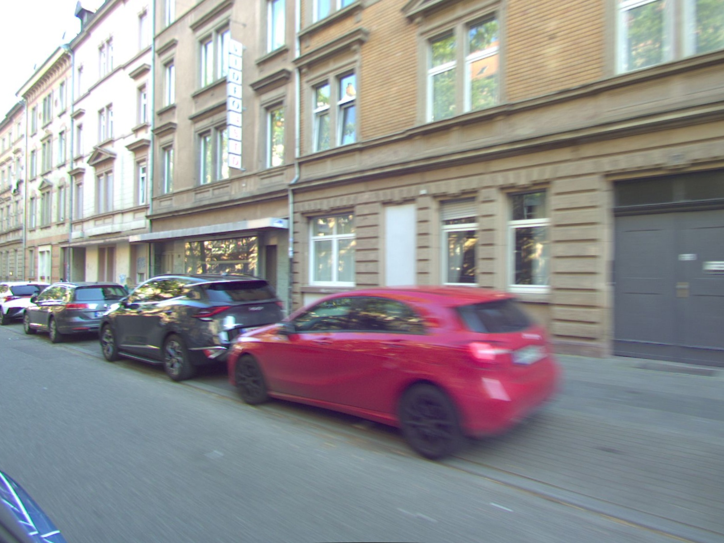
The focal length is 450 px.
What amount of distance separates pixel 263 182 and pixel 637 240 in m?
10.8

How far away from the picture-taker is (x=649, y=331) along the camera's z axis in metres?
7.59

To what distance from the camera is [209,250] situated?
19.3 meters

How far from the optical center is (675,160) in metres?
7.06

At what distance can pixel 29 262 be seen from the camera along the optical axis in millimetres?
33780

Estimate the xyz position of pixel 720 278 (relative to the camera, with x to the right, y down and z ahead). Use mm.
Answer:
(5591, 109, 6928)

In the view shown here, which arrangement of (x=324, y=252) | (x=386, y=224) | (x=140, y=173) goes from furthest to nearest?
(x=140, y=173)
(x=324, y=252)
(x=386, y=224)

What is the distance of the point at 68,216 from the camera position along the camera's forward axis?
92.0ft

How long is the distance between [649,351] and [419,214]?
205 inches

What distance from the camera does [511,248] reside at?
925 cm

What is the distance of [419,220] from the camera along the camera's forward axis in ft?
34.0

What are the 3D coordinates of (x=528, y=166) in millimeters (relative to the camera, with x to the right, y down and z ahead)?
(3228, -1987, 8682)

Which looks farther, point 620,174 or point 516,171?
point 516,171

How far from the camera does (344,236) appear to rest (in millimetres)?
12451

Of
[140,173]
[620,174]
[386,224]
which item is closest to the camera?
[620,174]

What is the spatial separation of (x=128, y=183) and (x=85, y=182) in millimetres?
6141

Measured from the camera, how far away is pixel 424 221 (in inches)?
404

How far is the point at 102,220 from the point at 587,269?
936 inches

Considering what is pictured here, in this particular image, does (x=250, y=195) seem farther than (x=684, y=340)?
Yes

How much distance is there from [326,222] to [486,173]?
222 inches

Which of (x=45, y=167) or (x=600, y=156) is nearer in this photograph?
(x=600, y=156)

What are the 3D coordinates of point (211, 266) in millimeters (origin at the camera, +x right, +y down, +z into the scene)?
(-5911, -201, 17824)

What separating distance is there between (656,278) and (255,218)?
11.3 m
